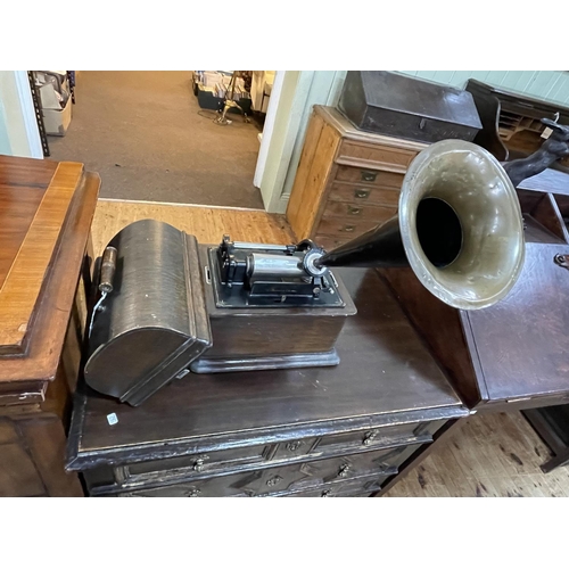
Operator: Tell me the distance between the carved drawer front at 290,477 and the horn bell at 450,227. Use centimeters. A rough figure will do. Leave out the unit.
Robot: 54
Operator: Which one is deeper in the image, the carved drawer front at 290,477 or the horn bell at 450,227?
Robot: carved drawer front
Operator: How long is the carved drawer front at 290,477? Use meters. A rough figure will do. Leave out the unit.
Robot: 0.58
